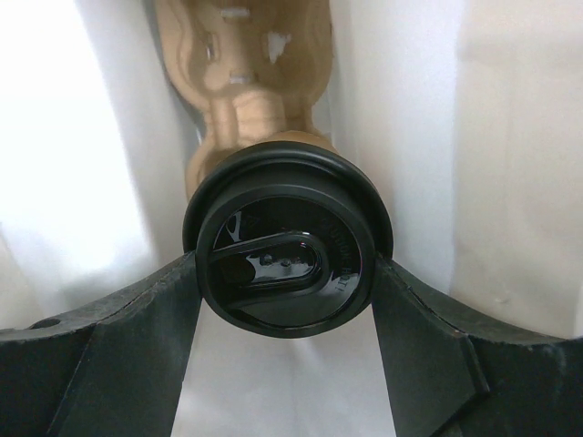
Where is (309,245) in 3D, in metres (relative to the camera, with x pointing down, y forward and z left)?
(0.011, 0.134, -0.004)

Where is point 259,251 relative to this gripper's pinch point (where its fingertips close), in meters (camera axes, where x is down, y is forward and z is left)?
(-0.005, -0.010, 0.010)

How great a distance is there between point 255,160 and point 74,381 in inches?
3.53

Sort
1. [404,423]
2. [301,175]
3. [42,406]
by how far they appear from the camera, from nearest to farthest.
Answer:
1. [42,406]
2. [404,423]
3. [301,175]

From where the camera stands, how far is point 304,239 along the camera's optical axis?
13.3 cm

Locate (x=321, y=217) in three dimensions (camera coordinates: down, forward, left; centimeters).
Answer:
(0.0, 13.1, -0.8)

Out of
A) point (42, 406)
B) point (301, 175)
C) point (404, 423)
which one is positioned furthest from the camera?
point (301, 175)

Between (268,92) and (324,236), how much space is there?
83 millimetres

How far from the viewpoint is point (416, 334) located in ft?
0.29

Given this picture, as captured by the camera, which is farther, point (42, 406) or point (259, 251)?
point (259, 251)

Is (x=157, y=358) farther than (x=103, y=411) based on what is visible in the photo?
Yes

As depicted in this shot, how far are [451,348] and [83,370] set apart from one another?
7.1 cm

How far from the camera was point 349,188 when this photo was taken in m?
0.14

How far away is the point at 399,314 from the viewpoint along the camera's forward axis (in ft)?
0.35

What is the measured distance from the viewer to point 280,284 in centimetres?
14.4

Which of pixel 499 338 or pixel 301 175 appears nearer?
pixel 499 338

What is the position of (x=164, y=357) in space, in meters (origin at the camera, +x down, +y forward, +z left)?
(0.042, 0.106, 0.040)

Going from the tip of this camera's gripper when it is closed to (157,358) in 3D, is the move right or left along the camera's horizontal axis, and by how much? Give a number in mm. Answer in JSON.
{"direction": "left", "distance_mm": 35}

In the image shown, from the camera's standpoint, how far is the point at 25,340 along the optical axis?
54 mm

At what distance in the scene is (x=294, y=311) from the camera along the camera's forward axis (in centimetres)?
14.8

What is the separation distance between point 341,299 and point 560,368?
10.2cm

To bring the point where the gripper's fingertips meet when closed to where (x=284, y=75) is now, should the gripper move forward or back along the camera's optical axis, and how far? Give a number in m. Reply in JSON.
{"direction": "forward", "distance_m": 0.025}

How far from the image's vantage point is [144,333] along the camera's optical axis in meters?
0.09

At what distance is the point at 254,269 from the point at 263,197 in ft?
0.11

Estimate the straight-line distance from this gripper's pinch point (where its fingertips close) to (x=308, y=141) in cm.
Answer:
5.4

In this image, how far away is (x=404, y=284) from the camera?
10.6 cm

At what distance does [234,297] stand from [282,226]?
0.119 ft
